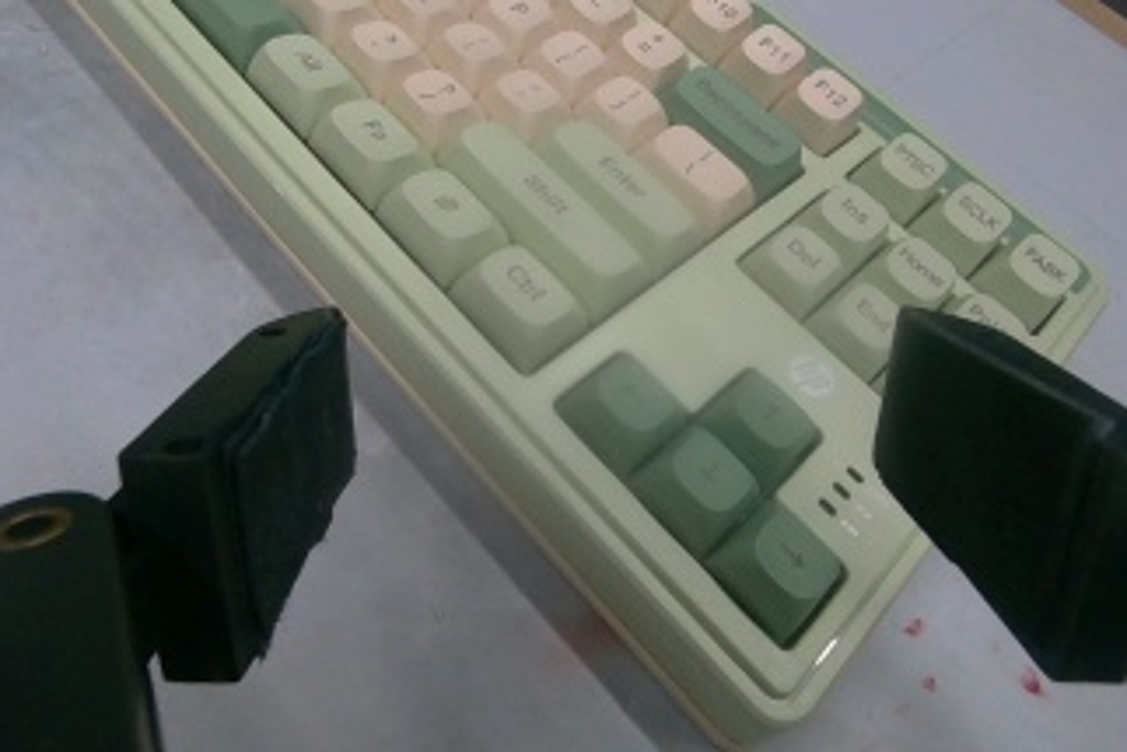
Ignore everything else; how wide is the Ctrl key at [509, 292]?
The real width of the Ctrl key at [509, 292] is roughly 0.9 in.
